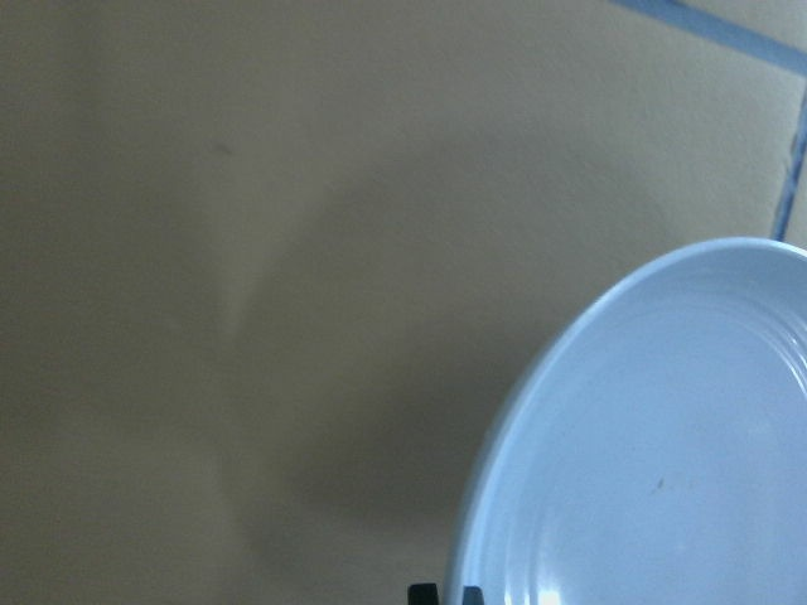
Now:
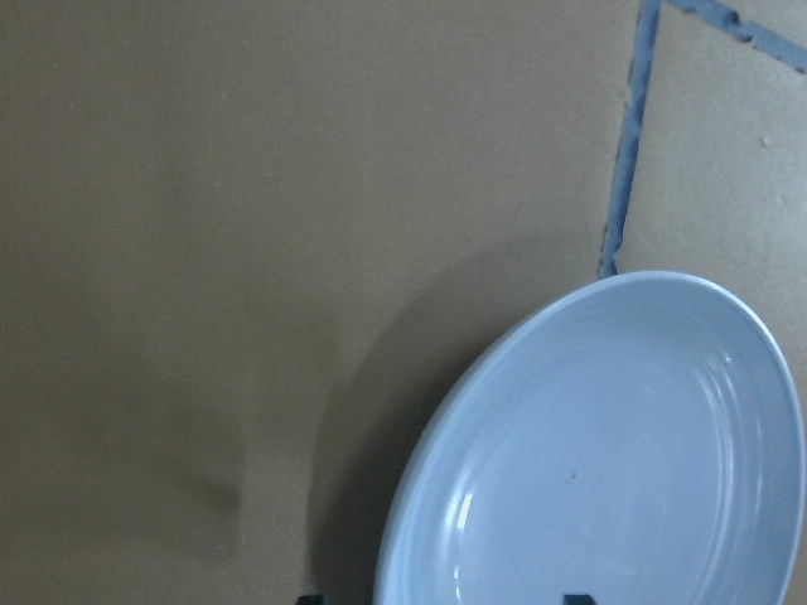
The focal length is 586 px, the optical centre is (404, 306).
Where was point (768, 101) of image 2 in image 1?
out of view
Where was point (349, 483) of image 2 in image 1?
hidden
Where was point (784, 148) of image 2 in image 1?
out of view
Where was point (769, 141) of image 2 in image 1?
out of view
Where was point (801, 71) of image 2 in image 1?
out of view
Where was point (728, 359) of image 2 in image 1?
out of view
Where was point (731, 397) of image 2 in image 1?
out of view
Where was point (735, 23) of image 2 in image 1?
out of view
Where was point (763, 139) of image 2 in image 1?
out of view
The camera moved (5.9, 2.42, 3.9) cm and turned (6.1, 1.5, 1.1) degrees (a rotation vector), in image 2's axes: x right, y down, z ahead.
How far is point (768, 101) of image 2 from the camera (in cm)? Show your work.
In image 1: out of view, so can't triangulate
Depth by eye ≈ 25.5 cm
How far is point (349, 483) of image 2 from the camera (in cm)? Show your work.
In image 1: hidden, so can't triangulate
Depth by eye ≈ 18.3 cm
